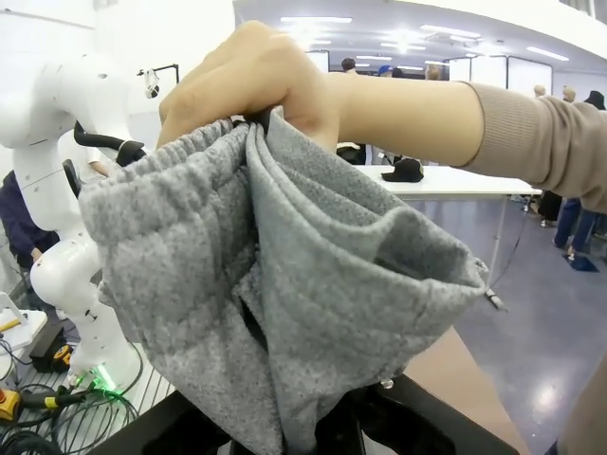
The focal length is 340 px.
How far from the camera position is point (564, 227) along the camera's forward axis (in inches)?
104.53

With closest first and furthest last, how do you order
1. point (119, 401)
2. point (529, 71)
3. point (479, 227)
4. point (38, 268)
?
point (38, 268) → point (119, 401) → point (479, 227) → point (529, 71)

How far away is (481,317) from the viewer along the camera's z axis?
2.027 metres

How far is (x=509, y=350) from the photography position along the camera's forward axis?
170.3 cm

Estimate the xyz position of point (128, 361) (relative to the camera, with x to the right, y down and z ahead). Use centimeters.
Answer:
(-43.5, 30.5, 74.3)

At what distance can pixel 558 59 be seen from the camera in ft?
13.992

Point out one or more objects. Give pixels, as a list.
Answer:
- gathered fabric (313, 303)

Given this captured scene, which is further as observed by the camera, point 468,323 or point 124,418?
point 468,323

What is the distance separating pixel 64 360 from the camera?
73.4 centimetres

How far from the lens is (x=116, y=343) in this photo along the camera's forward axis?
70.5cm

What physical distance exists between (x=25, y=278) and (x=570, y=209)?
492.8cm

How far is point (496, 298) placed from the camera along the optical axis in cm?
212.9

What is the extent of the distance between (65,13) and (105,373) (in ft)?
12.096

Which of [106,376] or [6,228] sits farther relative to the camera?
[6,228]

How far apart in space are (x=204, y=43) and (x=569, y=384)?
173.48 inches

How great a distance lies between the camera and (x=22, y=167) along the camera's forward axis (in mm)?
506

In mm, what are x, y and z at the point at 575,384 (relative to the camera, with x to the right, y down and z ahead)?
(1497, 802, 1347)

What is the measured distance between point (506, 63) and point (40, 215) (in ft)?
18.813
